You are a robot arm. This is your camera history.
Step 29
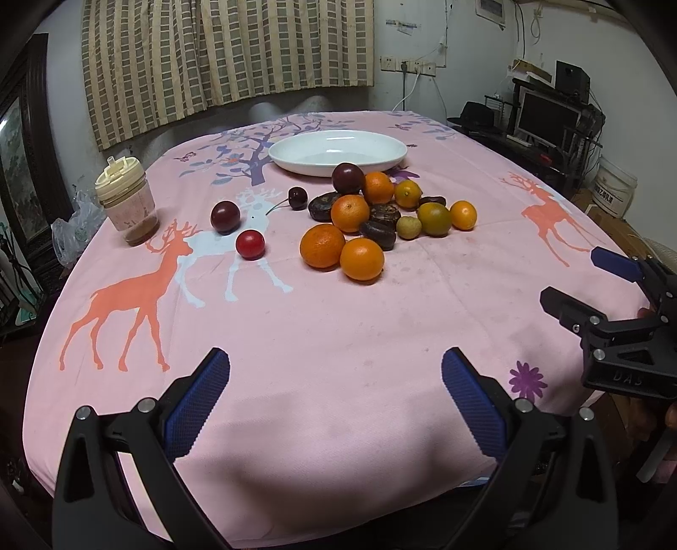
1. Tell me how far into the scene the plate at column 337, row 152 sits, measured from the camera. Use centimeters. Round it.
about 48 cm
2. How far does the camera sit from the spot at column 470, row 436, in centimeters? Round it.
about 12 cm
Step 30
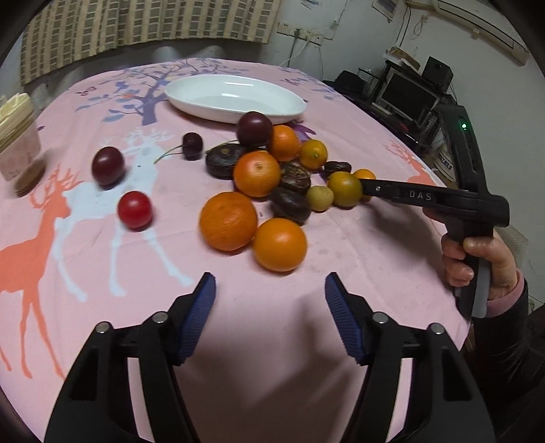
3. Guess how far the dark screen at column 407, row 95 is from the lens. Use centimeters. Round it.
about 105 cm
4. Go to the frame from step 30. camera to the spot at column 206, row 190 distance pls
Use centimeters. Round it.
about 19 cm
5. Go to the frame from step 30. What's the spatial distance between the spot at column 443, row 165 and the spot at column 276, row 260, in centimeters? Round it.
about 142 cm
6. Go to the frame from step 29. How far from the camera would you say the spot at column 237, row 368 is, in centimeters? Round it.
about 17 cm
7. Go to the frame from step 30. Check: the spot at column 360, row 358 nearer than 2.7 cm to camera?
no
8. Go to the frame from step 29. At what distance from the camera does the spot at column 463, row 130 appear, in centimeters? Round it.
about 118 cm
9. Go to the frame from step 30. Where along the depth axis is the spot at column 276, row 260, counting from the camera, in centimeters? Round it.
about 14 cm
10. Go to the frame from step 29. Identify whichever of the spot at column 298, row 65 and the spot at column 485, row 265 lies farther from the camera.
the spot at column 298, row 65
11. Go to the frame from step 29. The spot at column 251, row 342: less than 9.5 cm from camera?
no
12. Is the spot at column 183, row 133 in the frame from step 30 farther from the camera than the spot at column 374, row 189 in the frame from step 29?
no
